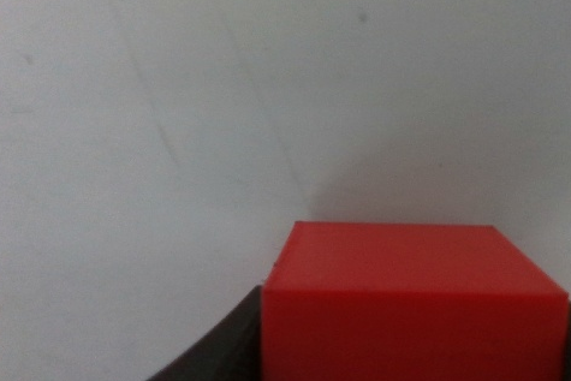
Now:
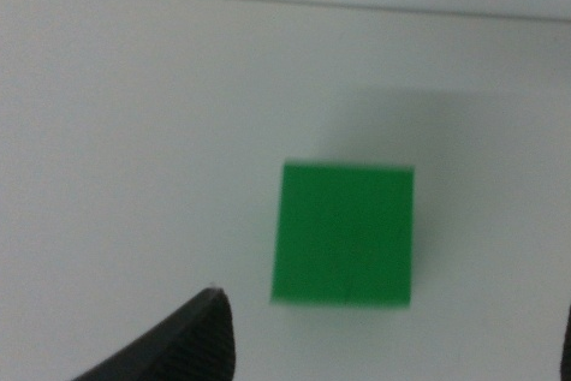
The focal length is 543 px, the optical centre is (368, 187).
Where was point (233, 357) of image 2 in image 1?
on the gripper
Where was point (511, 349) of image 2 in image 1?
out of view
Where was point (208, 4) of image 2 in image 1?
out of view
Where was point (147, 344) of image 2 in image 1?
on the gripper
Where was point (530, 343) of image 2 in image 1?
out of view
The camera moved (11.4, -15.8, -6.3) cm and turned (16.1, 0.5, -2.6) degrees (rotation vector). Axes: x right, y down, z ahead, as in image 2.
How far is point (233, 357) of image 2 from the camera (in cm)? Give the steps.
Same point in image 1: it moves with the camera, so can't triangulate
Estimated depth ≈ 12.1 cm
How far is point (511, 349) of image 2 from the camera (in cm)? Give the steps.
Same point in image 1: out of view, so can't triangulate
Estimated depth ≈ 24.3 cm
